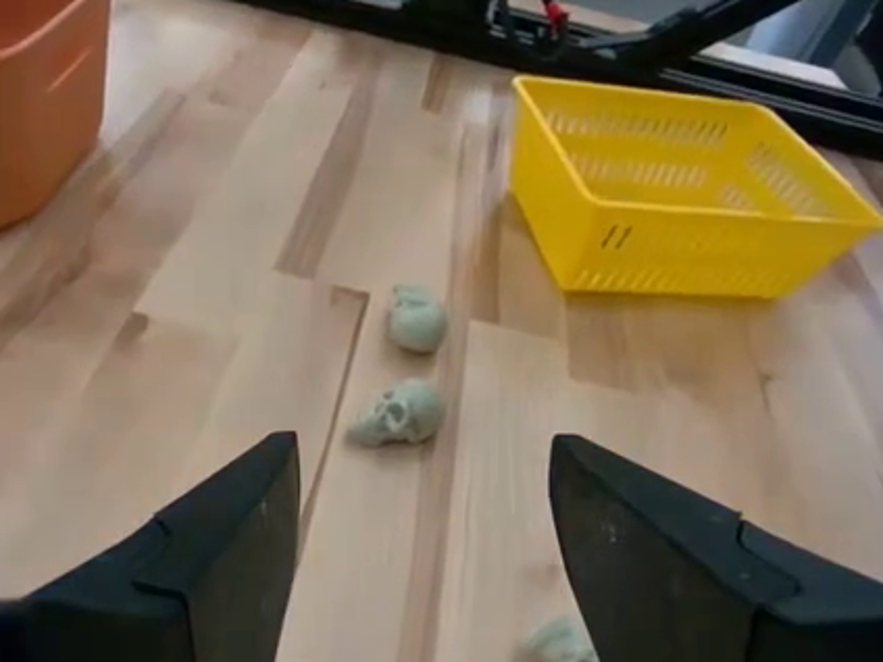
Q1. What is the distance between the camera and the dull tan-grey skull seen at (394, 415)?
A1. 23.2 centimetres from the camera.

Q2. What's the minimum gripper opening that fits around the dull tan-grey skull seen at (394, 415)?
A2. 1.9 centimetres, roughly.

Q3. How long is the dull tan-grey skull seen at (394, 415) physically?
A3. 3.0 centimetres, roughly.

